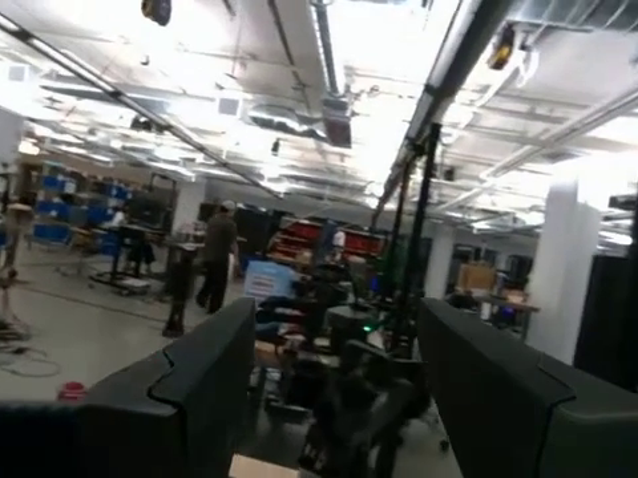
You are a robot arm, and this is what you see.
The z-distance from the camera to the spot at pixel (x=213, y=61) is 4.2 meters.
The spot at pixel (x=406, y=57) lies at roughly 3.4 meters from the camera.
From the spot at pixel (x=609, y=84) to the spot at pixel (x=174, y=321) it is 4.4 meters.
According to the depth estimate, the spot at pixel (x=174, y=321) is 4.3 meters from the camera.
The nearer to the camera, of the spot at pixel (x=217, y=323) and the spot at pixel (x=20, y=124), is the spot at pixel (x=217, y=323).
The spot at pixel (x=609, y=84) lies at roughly 3.6 meters from the camera.
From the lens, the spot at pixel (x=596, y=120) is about 4.0 meters away.
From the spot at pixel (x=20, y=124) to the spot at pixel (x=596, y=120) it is 6.1 meters.
